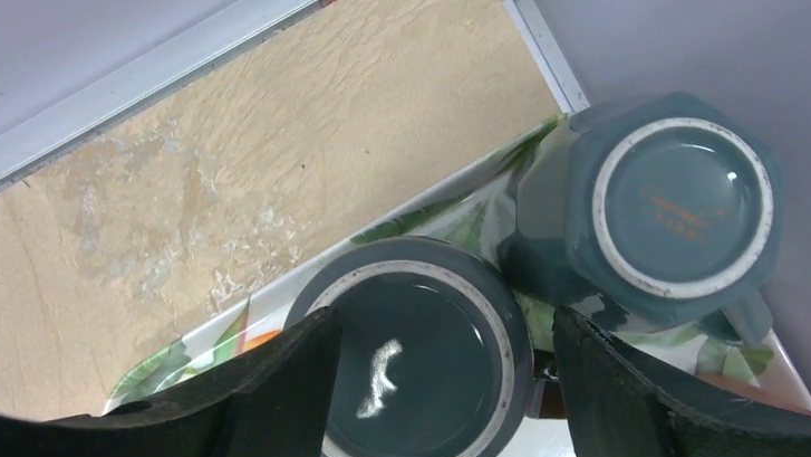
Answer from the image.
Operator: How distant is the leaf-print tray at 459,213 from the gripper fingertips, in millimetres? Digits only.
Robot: 99
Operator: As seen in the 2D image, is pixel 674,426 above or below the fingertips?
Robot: below
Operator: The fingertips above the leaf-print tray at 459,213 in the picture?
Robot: no
